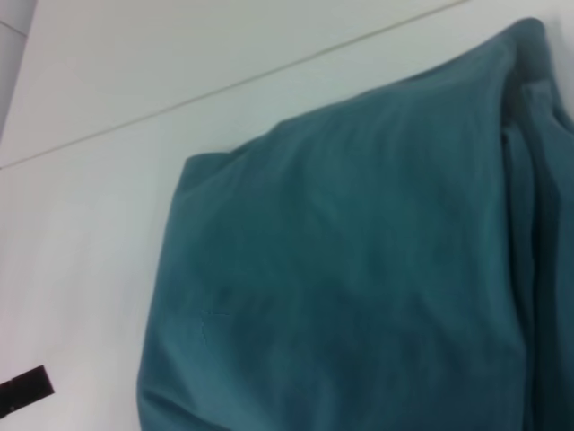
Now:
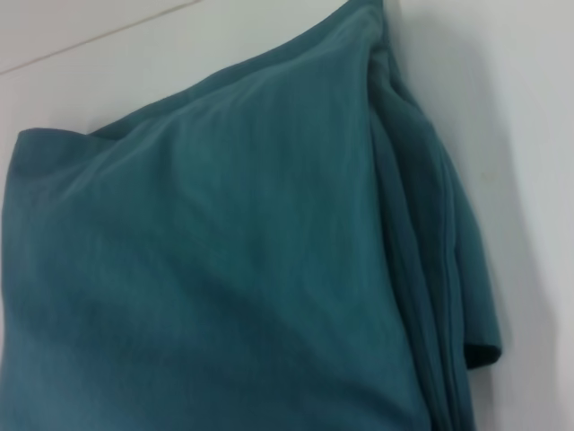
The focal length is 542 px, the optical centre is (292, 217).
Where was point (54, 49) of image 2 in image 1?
[209, 90]
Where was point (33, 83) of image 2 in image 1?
[190, 121]
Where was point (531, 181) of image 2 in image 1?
out of view
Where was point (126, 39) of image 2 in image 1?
[282, 79]
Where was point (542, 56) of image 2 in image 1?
out of view
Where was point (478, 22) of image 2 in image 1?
out of view
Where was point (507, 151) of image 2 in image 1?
out of view
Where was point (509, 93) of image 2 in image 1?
out of view
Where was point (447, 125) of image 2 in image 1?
out of view
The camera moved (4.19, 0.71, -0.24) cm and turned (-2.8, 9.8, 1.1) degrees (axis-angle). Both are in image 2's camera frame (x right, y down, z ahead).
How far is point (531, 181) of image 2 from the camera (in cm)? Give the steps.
Match in image 1: out of view, so can't triangulate
Depth ~ 23.0 cm
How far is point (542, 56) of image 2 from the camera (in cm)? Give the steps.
Match in image 1: out of view, so can't triangulate
Depth ~ 24.2 cm
